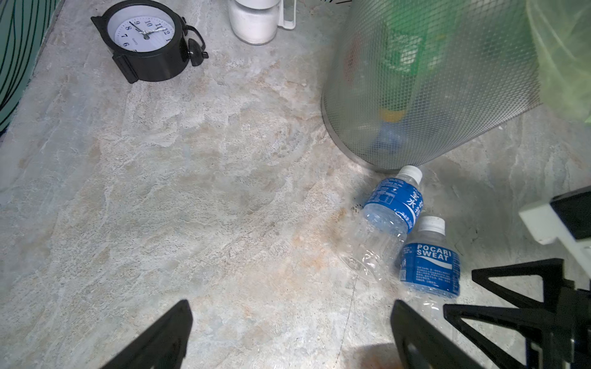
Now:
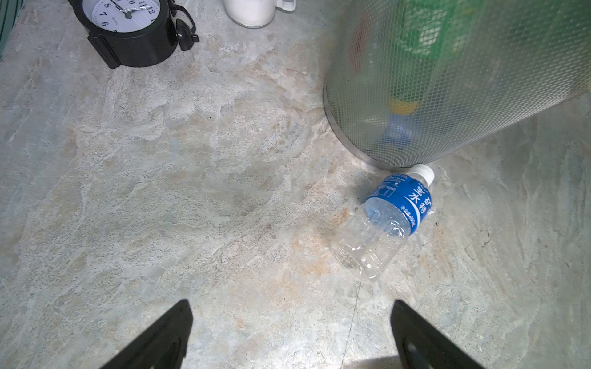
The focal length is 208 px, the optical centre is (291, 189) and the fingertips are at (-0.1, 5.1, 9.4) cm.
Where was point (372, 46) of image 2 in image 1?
[363, 63]
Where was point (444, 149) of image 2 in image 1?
[430, 152]
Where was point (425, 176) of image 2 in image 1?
[414, 177]
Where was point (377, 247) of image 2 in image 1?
[373, 244]
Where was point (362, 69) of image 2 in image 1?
[354, 82]
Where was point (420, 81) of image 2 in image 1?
[403, 94]
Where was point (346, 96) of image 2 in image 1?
[341, 106]
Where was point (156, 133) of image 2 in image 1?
[170, 141]
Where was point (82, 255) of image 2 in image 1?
[106, 250]
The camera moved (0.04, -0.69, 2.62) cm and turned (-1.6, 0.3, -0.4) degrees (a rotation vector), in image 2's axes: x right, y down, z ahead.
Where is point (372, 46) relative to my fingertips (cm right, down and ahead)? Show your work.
Same point in image 1: (363, 63)
Lens distortion: small
Without the rotation = (363, 63) rotated by (1.6, -0.3, 0.4) degrees = (364, 56)
Disparity in y = 56 − 46 = 10 px
Pixels from centre = 56 − 189 = -133 px
Depth = (focal length × move down − pixels from centre × move ahead) / disparity = (208 × (-0.69) − (-133) × 2.62) / 10 = (-143.52 − (-348.46)) / 10 = 204.94 / 10 = 20.5 cm
Right of the camera ≈ 8.0 cm
Down from the camera ≈ -13.3 cm
Offset = (right, down, depth) − fingertips = (8.0, -13.3, 20.5) − (-0.1, 5.1, 9.4) = (8.1, -18.4, 11.1) cm
Between the fingers? no
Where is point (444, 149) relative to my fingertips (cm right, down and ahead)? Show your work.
Same point in image 1: (430, 152)
Lens distortion: small
Without the rotation = (430, 152) rotated by (1.6, -0.3, 0.4) degrees = (429, 147)
Disparity in x = 429 − 444 = -15 px
Pixels from centre = 429 − 291 = 138 px
Depth = (focal length × move right − pixels from centre × move ahead) / disparity = (208 × 0.04 − 138 × 2.62) / (-15) = (8.32 − 361.56) / (-15) = -353.24 / (-15) = 23.5 cm
Right of the camera ≈ 17.3 cm
Down from the camera ≈ -4.3 cm
Offset = (right, down, depth) − fingertips = (17.3, -4.3, 23.5) − (-0.1, 5.1, 9.4) = (17.4, -9.4, 14.1) cm
Between the fingers? no
